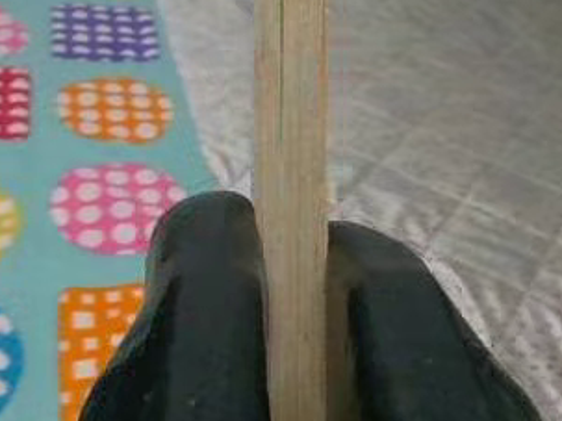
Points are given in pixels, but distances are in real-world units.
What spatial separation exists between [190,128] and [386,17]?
0.463 metres

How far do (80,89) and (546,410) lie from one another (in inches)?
21.71

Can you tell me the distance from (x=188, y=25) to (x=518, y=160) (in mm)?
445

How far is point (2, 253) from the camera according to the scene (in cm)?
60.9

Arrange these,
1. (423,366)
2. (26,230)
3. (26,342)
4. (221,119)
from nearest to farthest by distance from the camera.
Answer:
(423,366)
(26,342)
(26,230)
(221,119)

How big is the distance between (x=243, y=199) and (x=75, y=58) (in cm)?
81.1

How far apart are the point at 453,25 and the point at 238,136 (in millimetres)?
504

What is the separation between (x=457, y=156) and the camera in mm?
859

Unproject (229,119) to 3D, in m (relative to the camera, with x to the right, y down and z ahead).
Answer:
(-0.057, -0.100, 0.828)

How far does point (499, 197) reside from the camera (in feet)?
2.663

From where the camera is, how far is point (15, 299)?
22.61 inches

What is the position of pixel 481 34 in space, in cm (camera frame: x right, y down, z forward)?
(30.0, -26.5, 114.7)

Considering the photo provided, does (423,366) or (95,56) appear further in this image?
(95,56)

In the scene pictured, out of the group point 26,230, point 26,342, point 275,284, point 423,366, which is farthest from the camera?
point 26,230

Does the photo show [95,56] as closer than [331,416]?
No

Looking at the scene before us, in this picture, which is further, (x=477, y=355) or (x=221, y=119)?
(x=221, y=119)

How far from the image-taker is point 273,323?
0.288ft

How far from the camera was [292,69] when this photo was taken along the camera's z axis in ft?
0.302

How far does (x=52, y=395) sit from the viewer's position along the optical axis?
51.6 cm

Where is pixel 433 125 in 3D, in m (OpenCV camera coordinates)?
(0.179, -0.101, 0.900)

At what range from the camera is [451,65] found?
103.8 centimetres

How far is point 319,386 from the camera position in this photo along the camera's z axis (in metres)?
0.086
